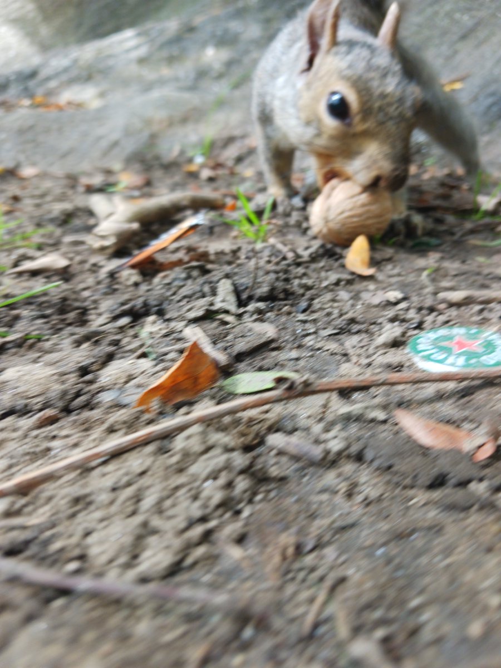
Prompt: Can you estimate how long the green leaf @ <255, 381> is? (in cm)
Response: My estimate is 1.9 centimeters.

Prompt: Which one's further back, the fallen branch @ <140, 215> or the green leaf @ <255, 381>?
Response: The fallen branch is more distant.

